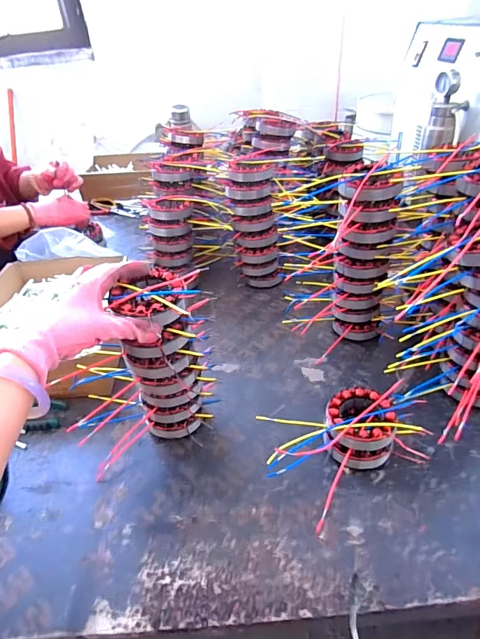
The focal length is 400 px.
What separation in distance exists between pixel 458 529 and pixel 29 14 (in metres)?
2.117

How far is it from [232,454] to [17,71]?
193.7 cm

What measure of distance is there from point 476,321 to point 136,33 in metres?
1.849

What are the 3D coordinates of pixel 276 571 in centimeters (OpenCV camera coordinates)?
(3.9, 26.8, 42.0)

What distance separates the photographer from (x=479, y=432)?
0.537m

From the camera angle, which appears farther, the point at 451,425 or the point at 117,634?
the point at 451,425

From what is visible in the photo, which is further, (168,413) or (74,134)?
(74,134)

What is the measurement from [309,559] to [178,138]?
88.8 cm

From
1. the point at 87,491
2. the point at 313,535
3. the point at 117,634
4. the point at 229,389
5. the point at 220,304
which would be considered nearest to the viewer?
the point at 117,634

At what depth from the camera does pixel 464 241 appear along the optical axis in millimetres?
457

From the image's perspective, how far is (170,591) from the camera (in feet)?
1.355

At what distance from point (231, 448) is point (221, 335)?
24.7 centimetres

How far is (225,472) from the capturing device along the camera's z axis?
20.23 inches

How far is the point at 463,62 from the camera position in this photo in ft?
2.496

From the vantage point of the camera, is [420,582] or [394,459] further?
[394,459]

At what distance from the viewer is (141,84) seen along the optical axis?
179.7cm

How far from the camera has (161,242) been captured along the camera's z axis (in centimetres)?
78.5

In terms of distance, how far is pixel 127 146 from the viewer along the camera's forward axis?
1.399m

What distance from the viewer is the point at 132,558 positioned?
0.439 metres

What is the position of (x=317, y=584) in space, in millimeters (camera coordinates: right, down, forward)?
(80, 274, 408)

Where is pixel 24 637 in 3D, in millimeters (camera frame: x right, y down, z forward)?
(-212, 313, 389)

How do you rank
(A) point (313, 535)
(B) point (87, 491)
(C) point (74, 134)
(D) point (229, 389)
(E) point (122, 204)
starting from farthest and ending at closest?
(C) point (74, 134)
(E) point (122, 204)
(D) point (229, 389)
(B) point (87, 491)
(A) point (313, 535)

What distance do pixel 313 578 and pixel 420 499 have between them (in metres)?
0.160
